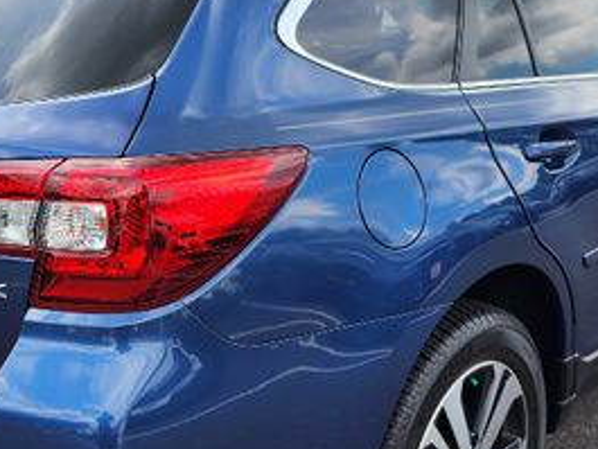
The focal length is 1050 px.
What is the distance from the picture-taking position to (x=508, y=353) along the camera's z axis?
2.49 metres

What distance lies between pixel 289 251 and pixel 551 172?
963 millimetres

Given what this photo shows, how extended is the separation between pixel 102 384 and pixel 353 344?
0.52 metres

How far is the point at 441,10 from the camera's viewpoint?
246cm

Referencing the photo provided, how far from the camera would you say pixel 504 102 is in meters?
2.49

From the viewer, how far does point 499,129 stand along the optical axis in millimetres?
2420

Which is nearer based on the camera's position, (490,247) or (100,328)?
(100,328)

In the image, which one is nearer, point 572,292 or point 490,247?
point 490,247

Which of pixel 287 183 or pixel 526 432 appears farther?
pixel 526 432

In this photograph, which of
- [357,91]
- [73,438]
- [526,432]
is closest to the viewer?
[73,438]

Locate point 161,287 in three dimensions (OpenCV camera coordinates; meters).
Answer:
(-0.23, 0.11, 1.75)

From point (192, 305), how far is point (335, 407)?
1.30ft

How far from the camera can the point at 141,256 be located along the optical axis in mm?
1736

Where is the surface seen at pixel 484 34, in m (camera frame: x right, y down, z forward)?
(0.45, -0.46, 2.57)

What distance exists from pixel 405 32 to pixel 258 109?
574 mm

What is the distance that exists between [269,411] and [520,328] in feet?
2.94

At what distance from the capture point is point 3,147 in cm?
178

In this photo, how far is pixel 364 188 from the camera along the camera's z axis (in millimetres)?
2015

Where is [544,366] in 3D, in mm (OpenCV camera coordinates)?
(655, 379, 2826)

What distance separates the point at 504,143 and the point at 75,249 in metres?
1.11

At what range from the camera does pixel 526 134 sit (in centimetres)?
251

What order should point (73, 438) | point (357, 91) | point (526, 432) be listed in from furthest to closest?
point (526, 432) → point (357, 91) → point (73, 438)

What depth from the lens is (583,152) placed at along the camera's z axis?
2723mm
